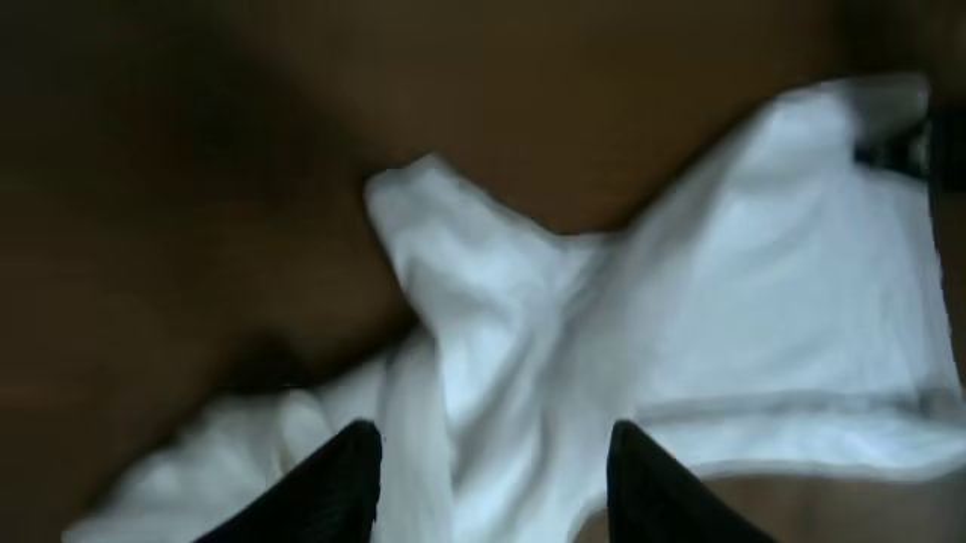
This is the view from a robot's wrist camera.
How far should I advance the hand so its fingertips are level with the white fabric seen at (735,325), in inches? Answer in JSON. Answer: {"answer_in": 9.0}
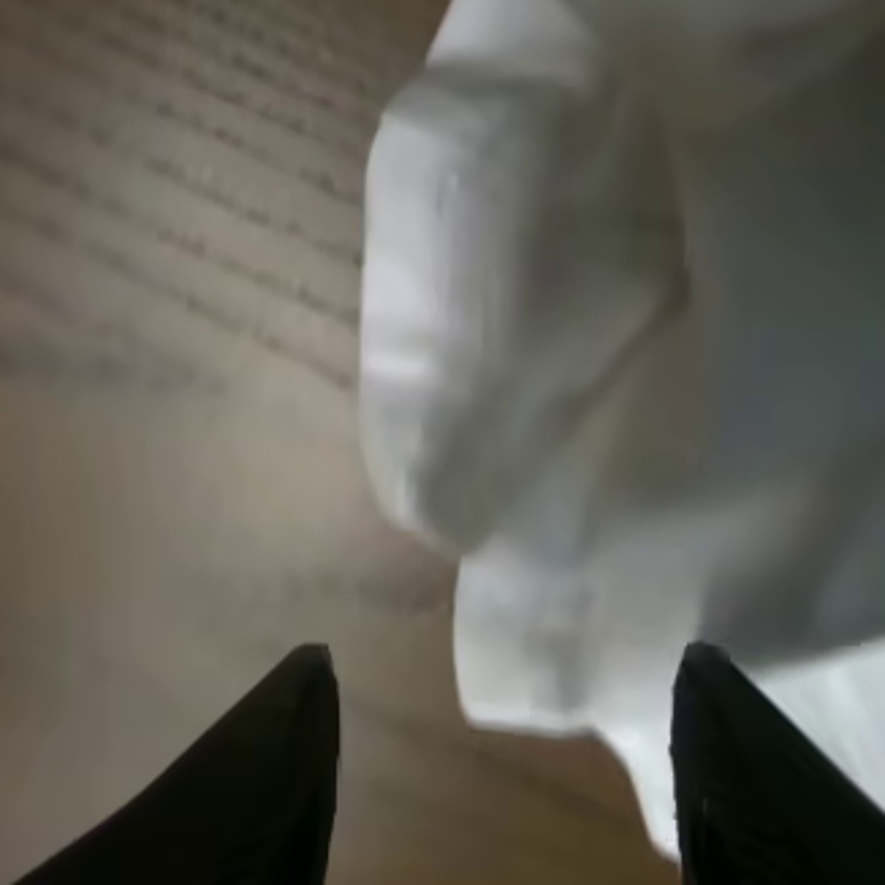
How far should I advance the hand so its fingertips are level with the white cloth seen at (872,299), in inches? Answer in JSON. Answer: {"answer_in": 1.7}
